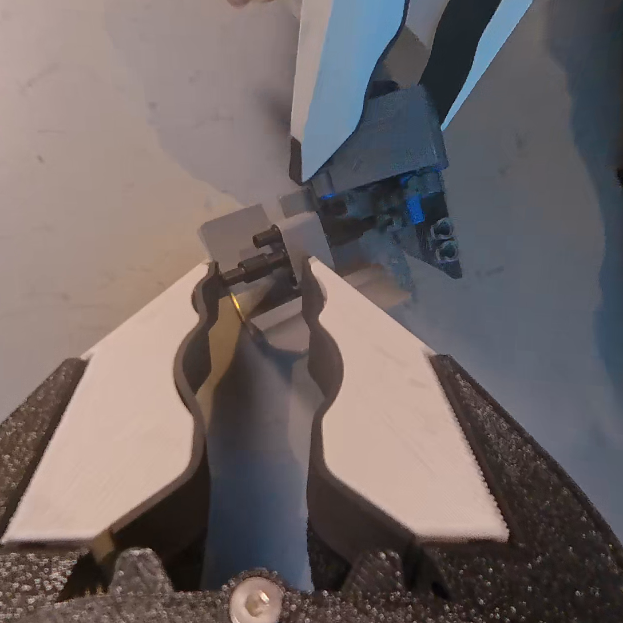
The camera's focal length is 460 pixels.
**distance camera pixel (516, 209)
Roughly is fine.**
It's roughly 22 centimetres from the lens.

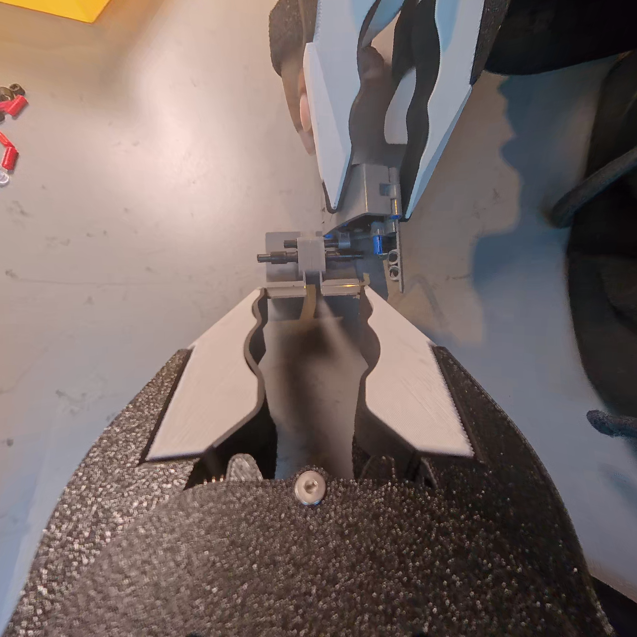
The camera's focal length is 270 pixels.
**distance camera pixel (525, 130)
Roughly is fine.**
It's roughly 20 centimetres from the lens.

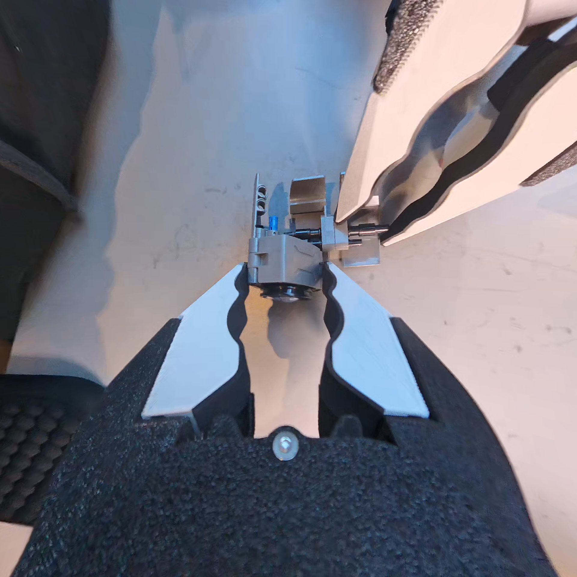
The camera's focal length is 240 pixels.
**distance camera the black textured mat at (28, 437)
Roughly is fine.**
It's roughly 19 centimetres from the lens.

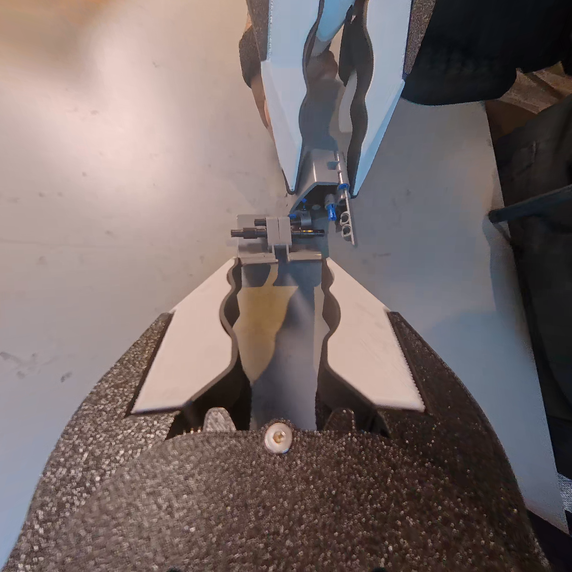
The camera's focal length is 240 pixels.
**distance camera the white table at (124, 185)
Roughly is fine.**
It's roughly 16 centimetres from the lens.

